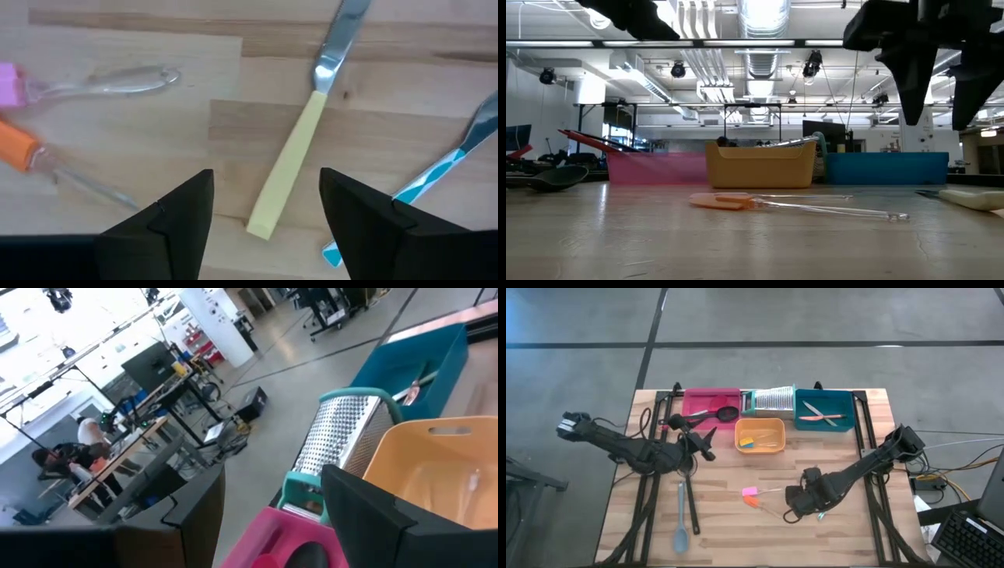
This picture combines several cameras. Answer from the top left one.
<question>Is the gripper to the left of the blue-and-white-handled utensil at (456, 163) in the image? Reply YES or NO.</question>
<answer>YES.</answer>
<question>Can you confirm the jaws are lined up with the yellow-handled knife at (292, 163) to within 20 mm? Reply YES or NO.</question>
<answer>NO.</answer>
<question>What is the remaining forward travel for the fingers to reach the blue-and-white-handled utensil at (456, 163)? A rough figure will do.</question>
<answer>6 cm.</answer>
